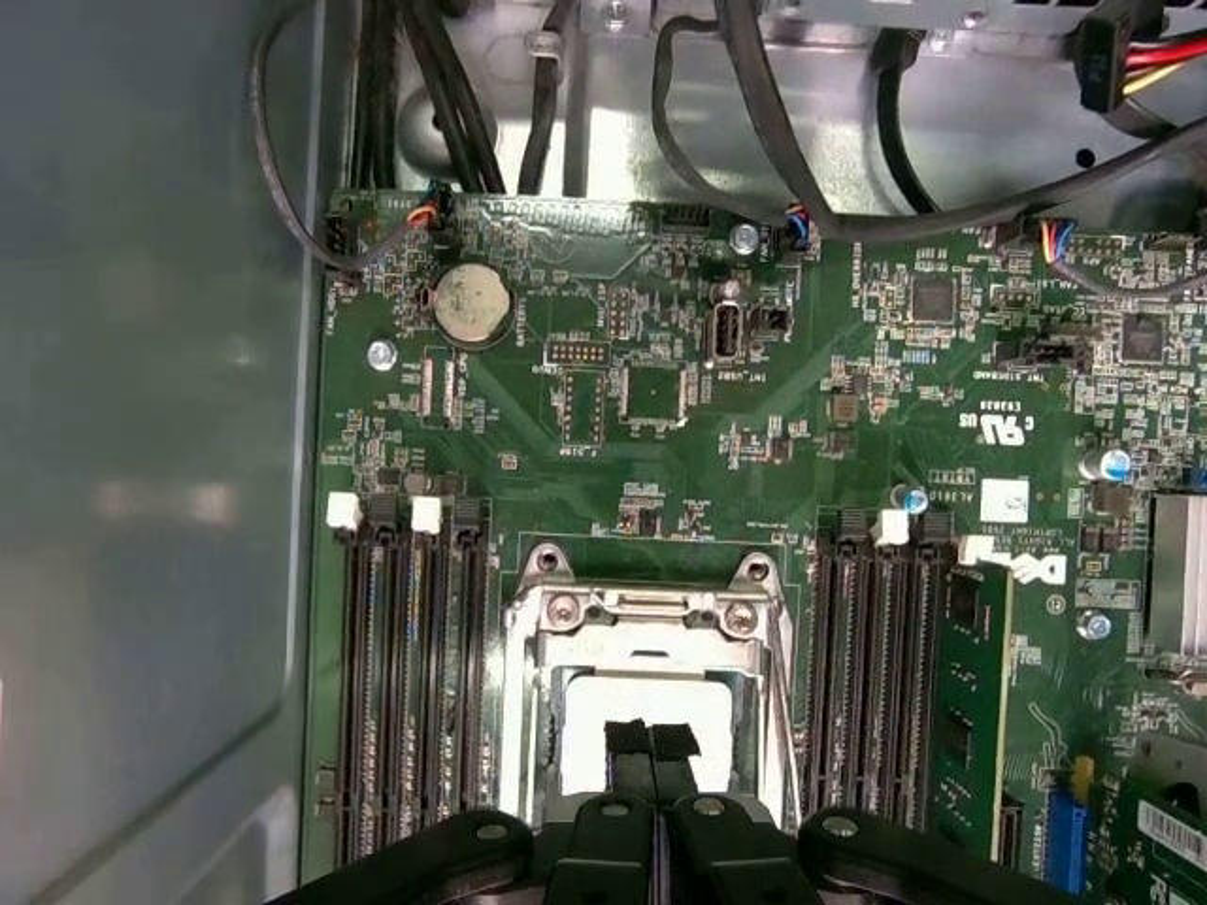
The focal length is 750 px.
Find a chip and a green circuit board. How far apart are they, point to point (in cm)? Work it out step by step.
Chip: pixel (932, 296), depth ~ 19.9 cm
Green circuit board: pixel (638, 428), depth ~ 19.9 cm
Offset in the image plane ~ 8.7 cm
Depth offset = 19.9 - 19.9 = 0.0 cm
Distance = sqrt(offset in the image plane**2 + depth offset**2) = sqrt(8.7**2 + 0.0**2) = 8.7 cm
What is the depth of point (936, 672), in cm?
19.5
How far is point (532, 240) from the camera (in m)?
0.198
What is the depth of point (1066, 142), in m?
0.213
